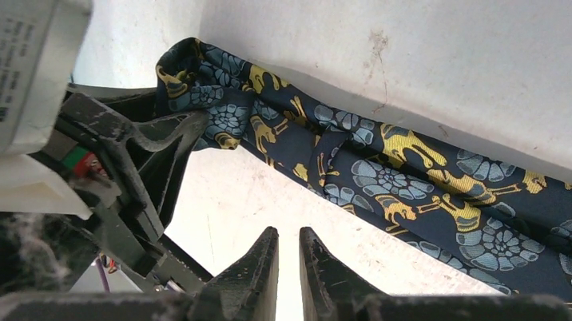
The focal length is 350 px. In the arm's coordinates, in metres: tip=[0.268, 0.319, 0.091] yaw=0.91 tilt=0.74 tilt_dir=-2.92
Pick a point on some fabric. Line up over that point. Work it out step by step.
Fabric: at (518, 227)
Going straight down, the gripper lands at: (357, 179)
Error right in the picture ≈ 0.083 m
Error up in the picture ≈ -0.010 m
Picture right, in the arm's axes = (cos(yaw), sin(yaw)) = (cos(0.91), sin(0.91)) = (0.614, 0.790)
Picture up, in the arm's axes = (-sin(yaw), cos(yaw)) = (-0.790, 0.614)
Move = error right · picture right + error up · picture up = 0.083 · (0.614, 0.790) + (-0.010) · (-0.790, 0.614) = (0.059, 0.059) m
Goal = tip + move = (0.268, 0.319) + (0.059, 0.059) = (0.327, 0.378) m
Length of the move = √(0.059² + 0.059²) = 0.083 m
Lined up to begin with (within 0.02 m)? 0.083 ≥ 0.02, so no
